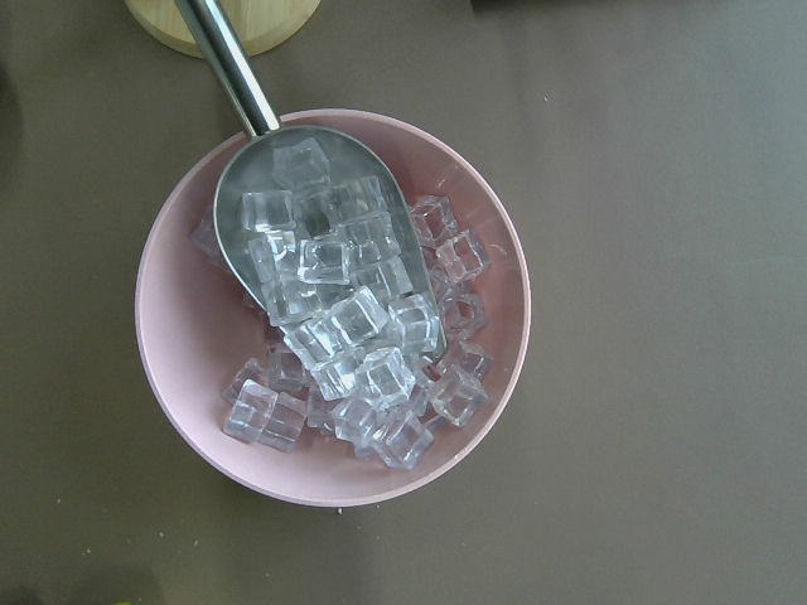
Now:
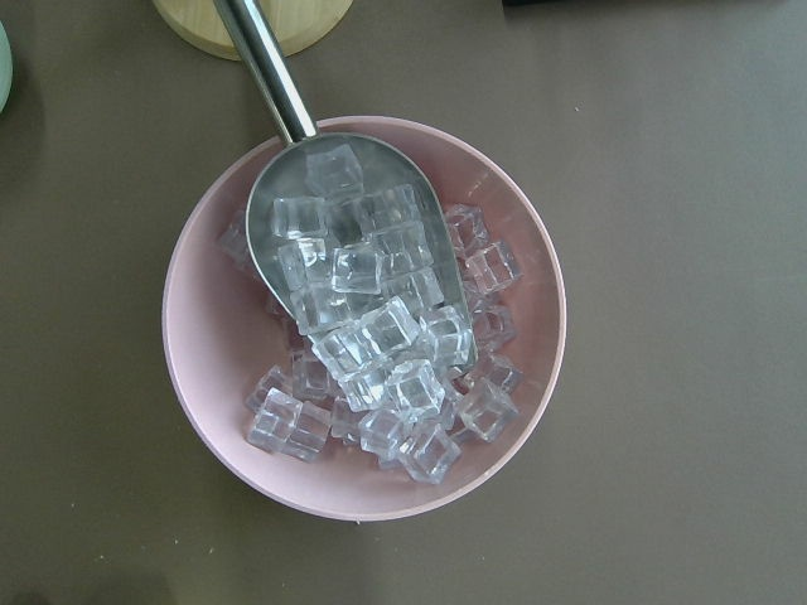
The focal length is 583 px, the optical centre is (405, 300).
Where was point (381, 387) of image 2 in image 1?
[352, 375]
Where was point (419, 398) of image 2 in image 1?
[389, 386]
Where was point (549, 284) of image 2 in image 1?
[514, 270]
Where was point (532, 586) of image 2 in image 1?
[512, 570]
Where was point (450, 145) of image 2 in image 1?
[414, 136]
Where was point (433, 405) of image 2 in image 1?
[402, 392]
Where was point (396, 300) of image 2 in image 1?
[364, 289]
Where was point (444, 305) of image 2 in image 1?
[412, 294]
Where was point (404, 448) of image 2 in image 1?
[377, 435]
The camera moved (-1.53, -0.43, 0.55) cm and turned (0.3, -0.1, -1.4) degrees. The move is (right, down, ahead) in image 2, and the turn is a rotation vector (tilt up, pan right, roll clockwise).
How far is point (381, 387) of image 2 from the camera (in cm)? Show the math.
In image 1: (352, 375)
Lens distortion: small
Corrected for the turn = (352, 375) rotated by (-0.3, 0.1, 1.4) degrees = (351, 377)
Shift in x = 351 - 381 = -30 px
Pixels from centre = 351 - 405 = -54 px
Depth = (focal length · move right - pixels from centre · move ahead) / shift = (583 · (-1.53) - (-54) · 0.55) / (-30) = (-891.99 - (-29.7)) / (-30) = -862.29 / (-30) = 28.7 cm
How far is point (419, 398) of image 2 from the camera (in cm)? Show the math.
In image 1: (389, 386)
Lens distortion: small
Corrected for the turn = (389, 386) rotated by (-0.3, 0.1, 1.4) degrees = (388, 389)
Shift in x = 388 - 419 = -31 px
Pixels from centre = 388 - 405 = -17 px
Depth = (focal length · move right - pixels from centre · move ahead) / shift = (583 · (-1.53) - (-17) · 0.55) / (-31) = (-891.99 - (-9.35)) / (-31) = -882.64 / (-31) = 28.5 cm
